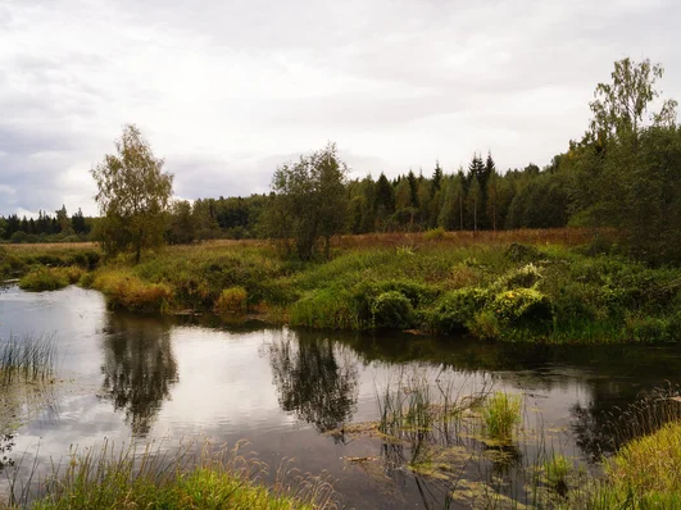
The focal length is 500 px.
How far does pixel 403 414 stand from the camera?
9841 millimetres

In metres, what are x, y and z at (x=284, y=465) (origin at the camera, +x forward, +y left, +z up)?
(7.95, 0.90, -3.33)

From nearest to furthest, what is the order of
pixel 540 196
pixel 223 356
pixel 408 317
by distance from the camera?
1. pixel 223 356
2. pixel 408 317
3. pixel 540 196

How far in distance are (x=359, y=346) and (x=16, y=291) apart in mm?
27381

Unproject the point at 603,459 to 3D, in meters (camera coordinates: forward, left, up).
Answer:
(7.49, -3.84, -2.99)

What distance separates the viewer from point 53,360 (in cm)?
1481

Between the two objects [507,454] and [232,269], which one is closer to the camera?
[507,454]

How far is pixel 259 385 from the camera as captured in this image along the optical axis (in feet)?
41.5

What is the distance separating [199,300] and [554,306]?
55.3 feet

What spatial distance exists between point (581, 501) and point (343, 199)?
24.9 meters

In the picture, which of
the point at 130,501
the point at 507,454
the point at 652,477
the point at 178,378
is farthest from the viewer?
the point at 178,378

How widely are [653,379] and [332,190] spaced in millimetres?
20523

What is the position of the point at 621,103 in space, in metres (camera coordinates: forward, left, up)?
(33.64, -18.40, 9.97)

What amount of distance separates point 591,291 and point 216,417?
1333 cm

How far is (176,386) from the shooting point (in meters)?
12.5

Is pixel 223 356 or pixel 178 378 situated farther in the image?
pixel 223 356

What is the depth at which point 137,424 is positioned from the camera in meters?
9.76

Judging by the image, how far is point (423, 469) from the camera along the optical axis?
25.0 ft

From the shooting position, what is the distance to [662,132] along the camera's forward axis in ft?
71.1

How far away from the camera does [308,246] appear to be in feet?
99.4

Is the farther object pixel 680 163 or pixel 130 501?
pixel 680 163

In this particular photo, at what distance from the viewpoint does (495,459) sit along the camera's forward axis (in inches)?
309

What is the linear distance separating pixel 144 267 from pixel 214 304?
8.77 meters
